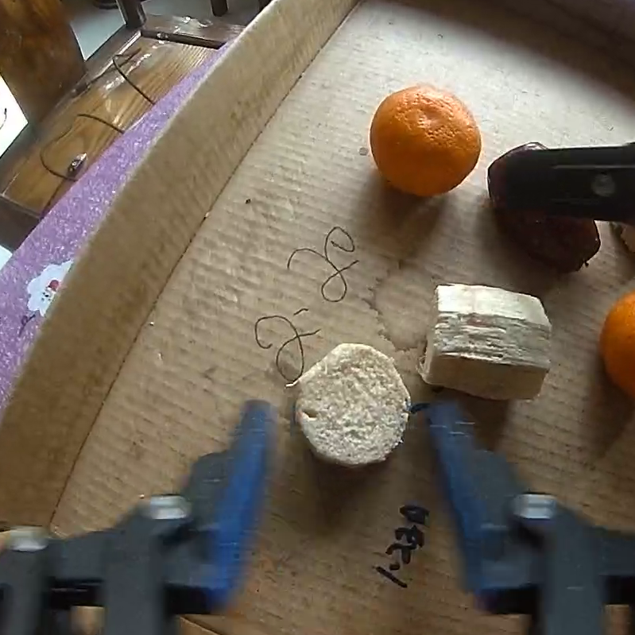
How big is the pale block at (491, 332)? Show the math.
Actual size ~ 2.9 cm
Opposite edges: (478, 398), (501, 288)
Size in pixels = sqrt((501 - 478)**2 + (398 - 288)**2) = 112 px
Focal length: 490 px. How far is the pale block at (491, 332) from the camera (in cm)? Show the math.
Distance from the camera = focal length * actual size / size in pixels = 490 * 2.9 / 112 = 12.7 cm
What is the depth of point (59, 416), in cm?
11.0
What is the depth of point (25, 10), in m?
0.421
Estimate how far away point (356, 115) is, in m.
0.177
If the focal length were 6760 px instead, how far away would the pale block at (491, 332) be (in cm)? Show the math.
Distance from the camera = focal length * actual size / size in pixels = 6760 * 2.9 / 112 = 175.0 cm
